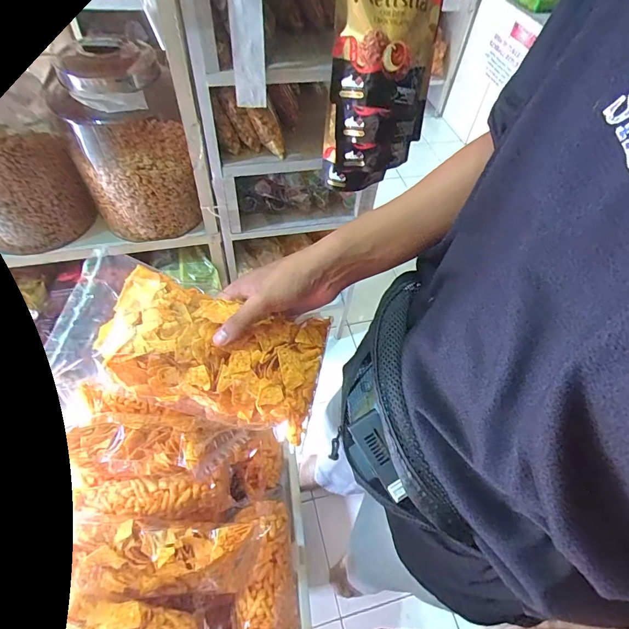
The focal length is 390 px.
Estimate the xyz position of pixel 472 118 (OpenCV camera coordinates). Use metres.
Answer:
(0.930, -1.157, 2.314)

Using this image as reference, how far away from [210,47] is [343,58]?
8.53 inches

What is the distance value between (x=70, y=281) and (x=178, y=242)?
10.79 inches

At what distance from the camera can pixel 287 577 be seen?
56.4cm

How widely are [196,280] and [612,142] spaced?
3.120ft

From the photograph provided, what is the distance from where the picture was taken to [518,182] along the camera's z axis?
24.4 centimetres

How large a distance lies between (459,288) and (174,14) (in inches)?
22.63

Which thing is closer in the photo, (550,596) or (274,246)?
(550,596)

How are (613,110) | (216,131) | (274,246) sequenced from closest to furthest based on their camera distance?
(613,110), (216,131), (274,246)

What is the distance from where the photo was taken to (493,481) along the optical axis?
249 millimetres

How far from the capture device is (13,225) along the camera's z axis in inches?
32.38

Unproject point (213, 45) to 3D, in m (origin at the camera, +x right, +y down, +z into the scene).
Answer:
(-0.164, -0.436, 0.636)

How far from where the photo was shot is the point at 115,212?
0.880 metres

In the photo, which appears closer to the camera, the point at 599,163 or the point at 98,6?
the point at 599,163

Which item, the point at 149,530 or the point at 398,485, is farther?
the point at 149,530

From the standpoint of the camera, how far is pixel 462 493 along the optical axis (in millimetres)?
282

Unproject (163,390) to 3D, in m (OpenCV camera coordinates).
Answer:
(-0.141, 0.071, 0.365)

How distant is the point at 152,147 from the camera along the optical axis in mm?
860

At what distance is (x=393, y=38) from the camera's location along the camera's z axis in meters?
0.611

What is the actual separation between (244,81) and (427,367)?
22.89 inches

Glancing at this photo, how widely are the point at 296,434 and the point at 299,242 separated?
0.897 meters

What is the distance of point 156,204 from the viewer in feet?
2.835

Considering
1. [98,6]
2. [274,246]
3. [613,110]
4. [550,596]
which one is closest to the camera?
[613,110]
